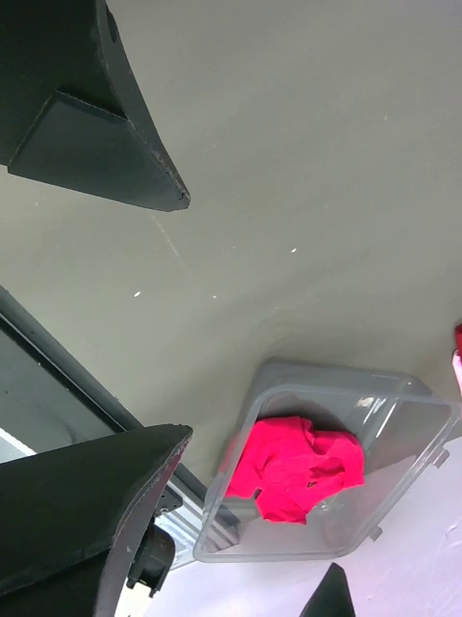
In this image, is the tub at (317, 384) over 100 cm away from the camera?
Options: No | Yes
No

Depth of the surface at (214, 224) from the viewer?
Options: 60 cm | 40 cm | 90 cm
40 cm

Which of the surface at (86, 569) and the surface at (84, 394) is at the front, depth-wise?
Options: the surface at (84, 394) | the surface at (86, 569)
the surface at (86, 569)

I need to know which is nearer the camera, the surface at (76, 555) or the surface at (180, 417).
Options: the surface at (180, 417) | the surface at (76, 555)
the surface at (76, 555)

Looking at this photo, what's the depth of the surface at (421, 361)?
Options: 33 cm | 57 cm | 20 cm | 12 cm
57 cm

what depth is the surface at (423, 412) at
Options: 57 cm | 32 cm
57 cm

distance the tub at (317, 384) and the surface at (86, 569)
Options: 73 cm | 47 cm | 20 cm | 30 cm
47 cm

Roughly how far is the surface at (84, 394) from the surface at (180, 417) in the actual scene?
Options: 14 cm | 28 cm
14 cm

